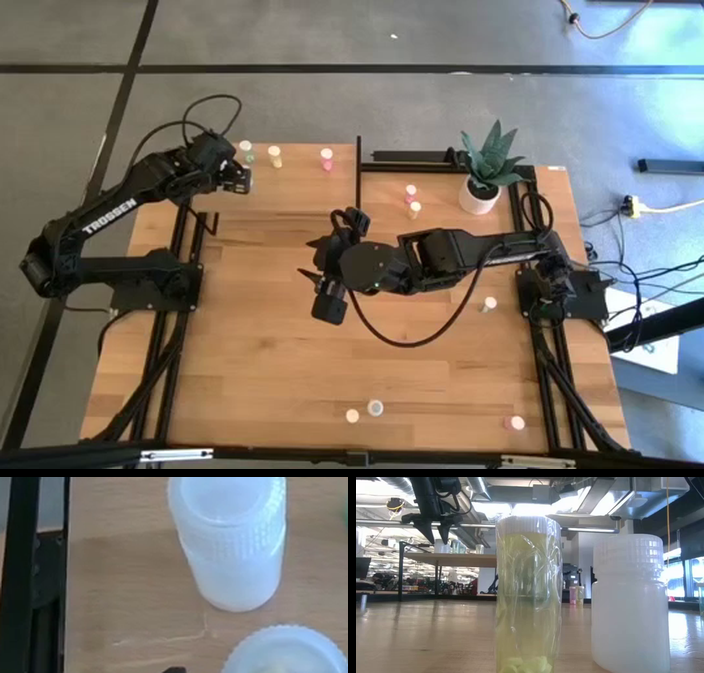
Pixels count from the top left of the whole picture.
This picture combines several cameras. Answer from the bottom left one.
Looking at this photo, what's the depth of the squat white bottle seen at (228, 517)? 4.4 inches.
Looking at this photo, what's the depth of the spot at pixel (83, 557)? 7.3 inches.
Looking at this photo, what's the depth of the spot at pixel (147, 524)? 7.3 inches.
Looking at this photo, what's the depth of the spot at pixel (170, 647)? 6.5 inches.
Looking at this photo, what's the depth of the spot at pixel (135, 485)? 7.7 inches.
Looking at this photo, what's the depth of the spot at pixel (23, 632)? 5.5 inches.
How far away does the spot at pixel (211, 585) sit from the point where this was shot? 5.7 inches.
